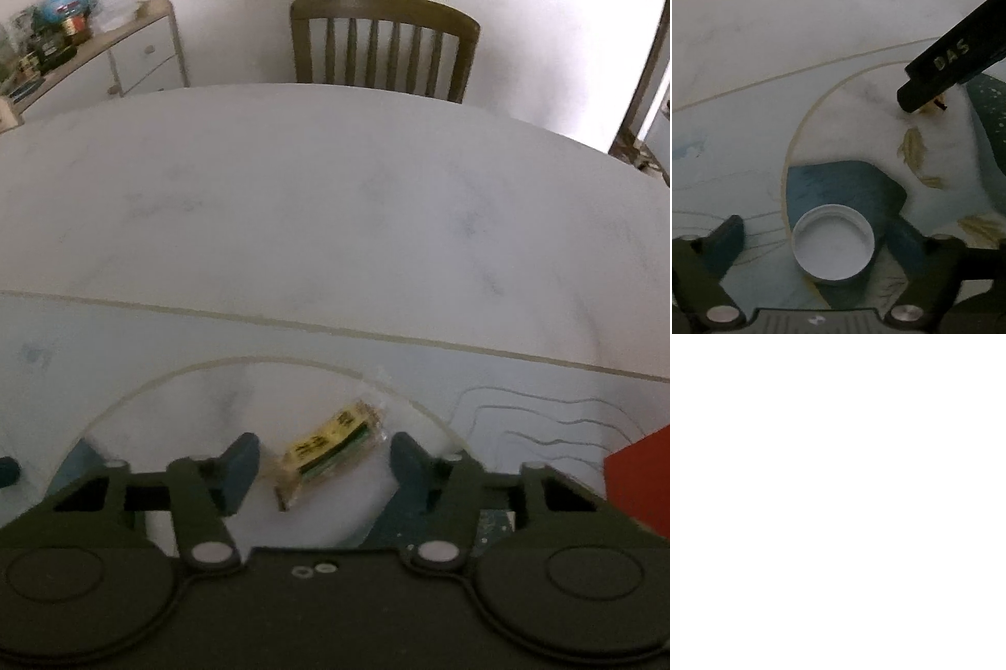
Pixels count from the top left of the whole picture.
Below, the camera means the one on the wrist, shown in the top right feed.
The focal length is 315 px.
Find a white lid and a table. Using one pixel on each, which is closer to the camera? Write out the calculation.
White lid: pixel (833, 246), depth ≈ 15.0 cm
Table: pixel (734, 43), depth ≈ 27.4 cm
Depths: 15.0 < 27.4
Closer: white lid
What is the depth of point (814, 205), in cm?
17.3
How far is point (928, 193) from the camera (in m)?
0.177
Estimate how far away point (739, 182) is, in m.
0.181
